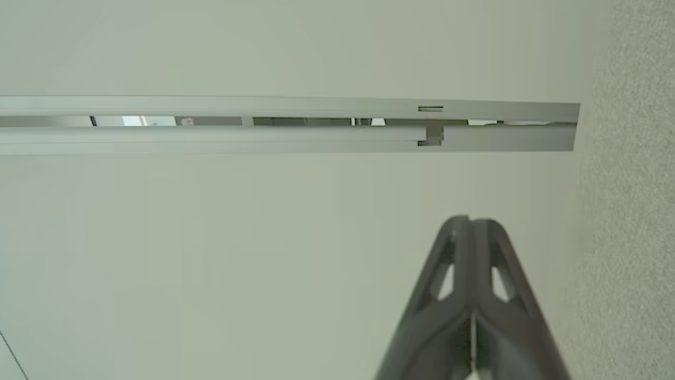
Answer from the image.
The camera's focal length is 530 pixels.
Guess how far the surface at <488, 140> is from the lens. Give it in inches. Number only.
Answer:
27
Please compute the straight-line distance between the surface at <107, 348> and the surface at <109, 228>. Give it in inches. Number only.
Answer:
9
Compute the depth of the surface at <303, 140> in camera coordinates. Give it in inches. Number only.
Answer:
28
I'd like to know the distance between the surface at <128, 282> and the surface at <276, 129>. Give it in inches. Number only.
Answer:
13
